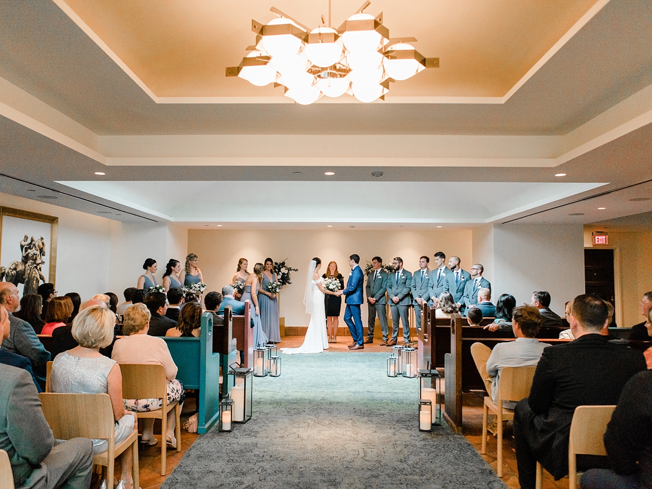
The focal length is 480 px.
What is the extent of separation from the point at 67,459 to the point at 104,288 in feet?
28.2

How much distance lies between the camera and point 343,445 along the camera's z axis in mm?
4123

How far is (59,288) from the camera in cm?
861

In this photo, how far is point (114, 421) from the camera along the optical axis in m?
2.82

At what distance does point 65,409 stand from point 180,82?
8.81 ft

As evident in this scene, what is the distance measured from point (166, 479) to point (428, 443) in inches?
86.8

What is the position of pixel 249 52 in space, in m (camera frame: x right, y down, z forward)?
(-0.49, -1.23, 3.05)

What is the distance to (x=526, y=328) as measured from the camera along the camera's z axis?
375cm

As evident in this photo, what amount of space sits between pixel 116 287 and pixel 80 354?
7955 millimetres

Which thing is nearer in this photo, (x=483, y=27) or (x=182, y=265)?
(x=483, y=27)

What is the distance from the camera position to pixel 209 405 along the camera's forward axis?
4574 millimetres

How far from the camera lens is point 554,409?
2.74m

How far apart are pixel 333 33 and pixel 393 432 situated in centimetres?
353

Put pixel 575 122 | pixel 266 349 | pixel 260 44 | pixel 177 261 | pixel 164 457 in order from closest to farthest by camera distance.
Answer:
pixel 260 44 < pixel 164 457 < pixel 575 122 < pixel 266 349 < pixel 177 261

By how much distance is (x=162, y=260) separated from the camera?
9.96m

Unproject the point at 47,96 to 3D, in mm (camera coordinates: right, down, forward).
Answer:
(-2264, -1203, 3843)

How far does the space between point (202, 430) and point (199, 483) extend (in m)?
1.10

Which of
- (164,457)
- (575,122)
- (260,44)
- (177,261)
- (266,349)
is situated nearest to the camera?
(260,44)

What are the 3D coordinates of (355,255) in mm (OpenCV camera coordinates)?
(614, 227, 9812)

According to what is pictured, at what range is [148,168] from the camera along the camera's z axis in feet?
16.3

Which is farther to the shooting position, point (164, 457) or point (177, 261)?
point (177, 261)

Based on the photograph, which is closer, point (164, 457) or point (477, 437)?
point (164, 457)

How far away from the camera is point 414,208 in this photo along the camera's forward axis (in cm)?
988
